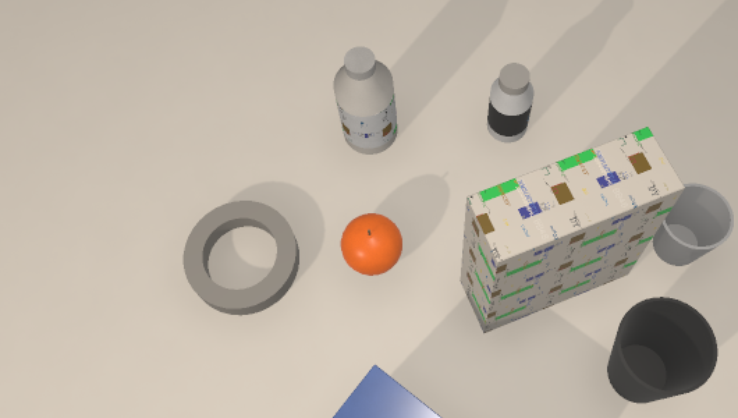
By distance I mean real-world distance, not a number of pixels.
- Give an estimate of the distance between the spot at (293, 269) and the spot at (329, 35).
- Measured point to point, the spot at (293, 269) and the spot at (329, 35) are 12 inches apart.
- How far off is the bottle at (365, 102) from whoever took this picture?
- Seen from the camera, the bottle at (365, 102) lies at a depth of 32 inches.
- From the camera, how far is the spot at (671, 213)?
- The depth of the spot at (671, 213) is 33 inches.
